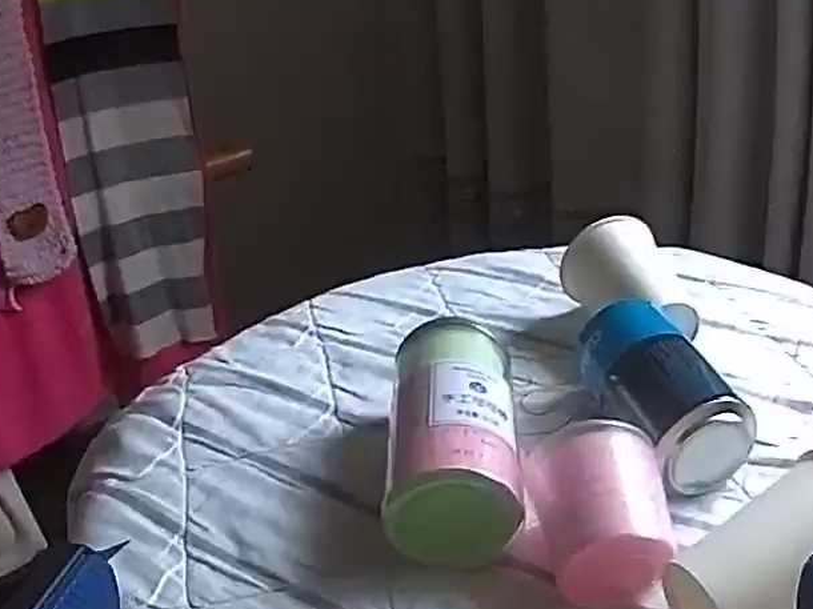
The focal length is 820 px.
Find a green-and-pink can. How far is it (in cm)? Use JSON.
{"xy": [455, 445], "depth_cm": 36.9}
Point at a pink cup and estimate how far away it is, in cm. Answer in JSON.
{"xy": [601, 512], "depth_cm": 33.8}
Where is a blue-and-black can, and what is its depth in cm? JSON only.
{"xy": [665, 389], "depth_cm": 40.7}
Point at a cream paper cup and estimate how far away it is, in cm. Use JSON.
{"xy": [772, 556], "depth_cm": 30.0}
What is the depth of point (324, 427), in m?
0.484
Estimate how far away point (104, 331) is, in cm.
115.3
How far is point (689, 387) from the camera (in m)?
0.402
